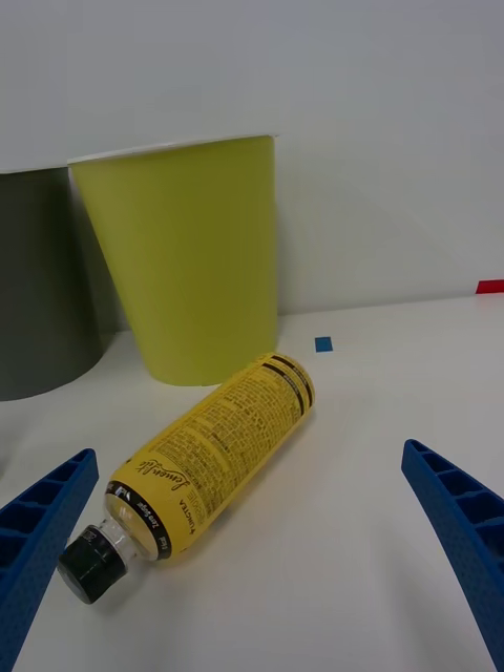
depth to the gray bin @ x=43, y=284: 42.6 centimeters
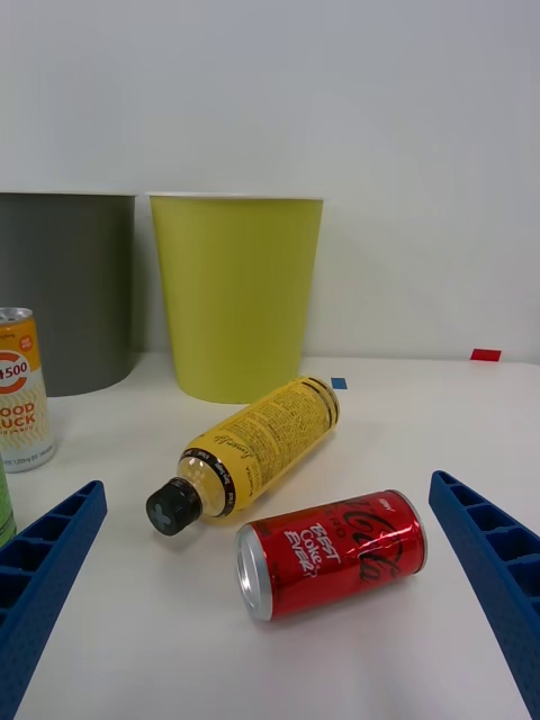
depth to pixel x=413, y=461: 41.0 centimeters
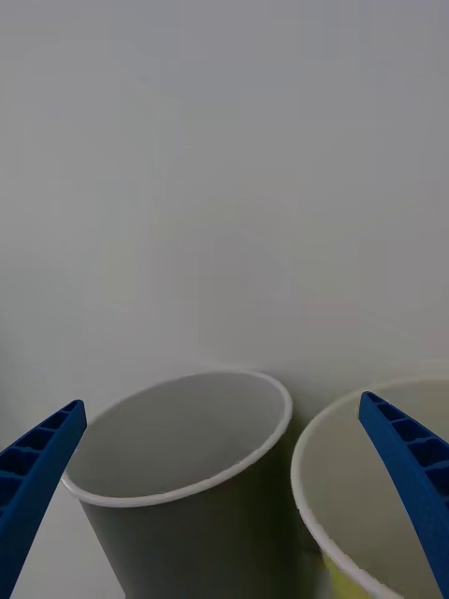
depth to the gray bin @ x=178, y=477: 38.5 centimeters
